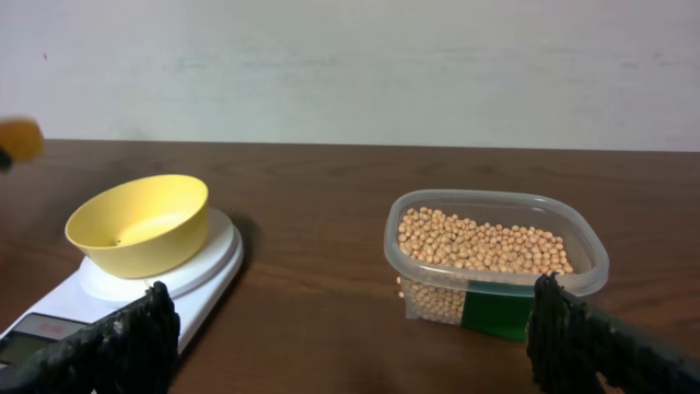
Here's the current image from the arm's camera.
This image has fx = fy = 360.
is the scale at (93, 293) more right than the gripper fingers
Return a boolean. false
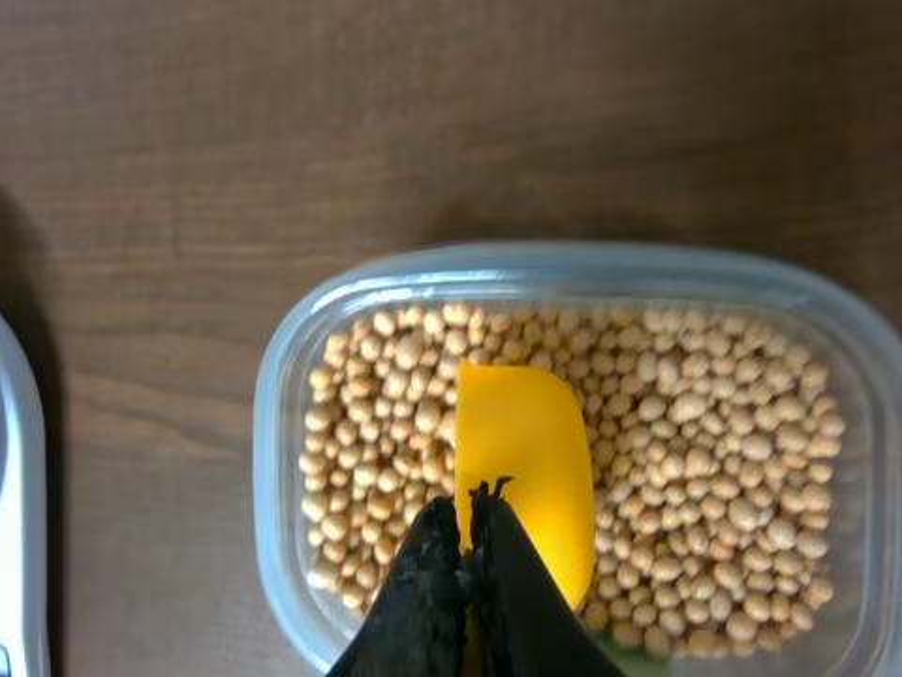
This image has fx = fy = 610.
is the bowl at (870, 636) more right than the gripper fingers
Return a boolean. true
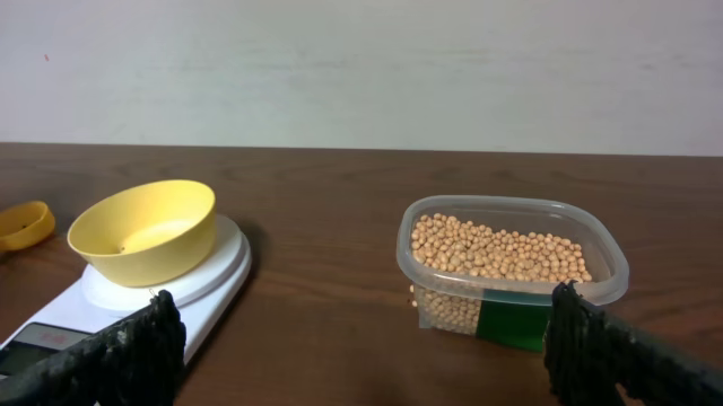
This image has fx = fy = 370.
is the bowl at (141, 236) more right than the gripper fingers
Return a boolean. false
